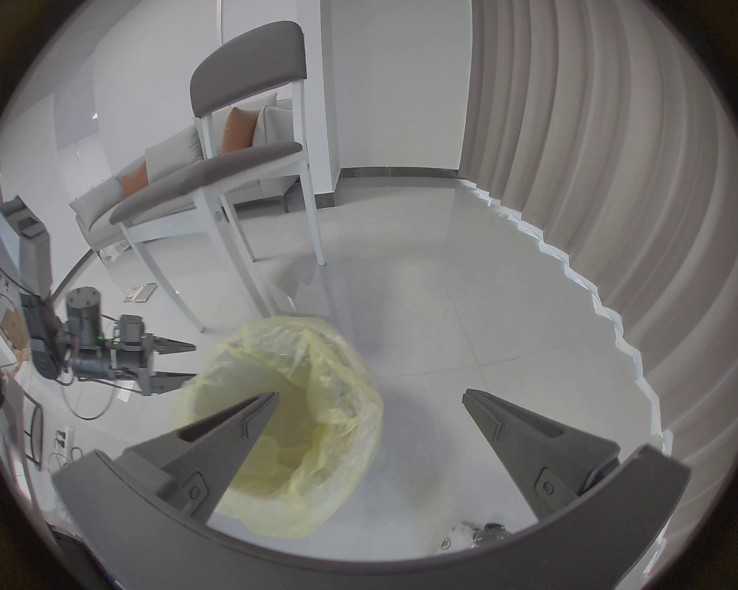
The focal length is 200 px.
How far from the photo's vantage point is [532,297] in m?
0.607

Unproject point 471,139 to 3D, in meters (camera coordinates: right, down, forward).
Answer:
(0.923, -1.380, 1.364)

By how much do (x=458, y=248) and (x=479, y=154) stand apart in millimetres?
1211

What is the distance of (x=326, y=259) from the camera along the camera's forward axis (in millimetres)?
787

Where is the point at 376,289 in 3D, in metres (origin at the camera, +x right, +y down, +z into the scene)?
(0.029, -0.019, 0.654)

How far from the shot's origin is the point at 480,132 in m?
1.219

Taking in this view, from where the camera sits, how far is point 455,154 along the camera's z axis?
1.560m

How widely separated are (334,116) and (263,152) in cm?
141.9

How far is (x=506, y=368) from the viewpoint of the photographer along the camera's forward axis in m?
0.439

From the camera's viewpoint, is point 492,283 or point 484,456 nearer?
point 484,456

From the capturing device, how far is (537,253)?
0.819 m

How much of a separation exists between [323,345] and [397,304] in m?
0.420

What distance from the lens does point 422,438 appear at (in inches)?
13.70

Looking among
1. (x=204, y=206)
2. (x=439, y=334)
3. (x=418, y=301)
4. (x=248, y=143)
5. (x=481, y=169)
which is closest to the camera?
(x=204, y=206)

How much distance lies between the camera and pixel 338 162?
152.7cm

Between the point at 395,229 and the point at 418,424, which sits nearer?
the point at 418,424

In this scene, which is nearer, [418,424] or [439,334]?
[418,424]

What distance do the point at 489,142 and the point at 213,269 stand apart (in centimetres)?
197.7

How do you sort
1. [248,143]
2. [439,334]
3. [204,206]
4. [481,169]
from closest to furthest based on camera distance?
[204,206]
[439,334]
[248,143]
[481,169]

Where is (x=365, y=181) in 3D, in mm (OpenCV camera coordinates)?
(-18, -982, 1596)

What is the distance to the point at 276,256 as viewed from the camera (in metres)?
0.813

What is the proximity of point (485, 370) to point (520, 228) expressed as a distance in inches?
40.66

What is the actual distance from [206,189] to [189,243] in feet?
4.107
